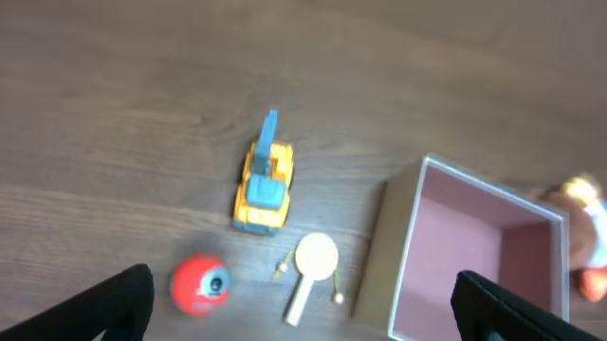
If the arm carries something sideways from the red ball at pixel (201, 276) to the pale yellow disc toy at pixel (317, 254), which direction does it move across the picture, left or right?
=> right
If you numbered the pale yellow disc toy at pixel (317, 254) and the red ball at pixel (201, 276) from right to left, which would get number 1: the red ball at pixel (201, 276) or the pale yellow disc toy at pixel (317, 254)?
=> the pale yellow disc toy
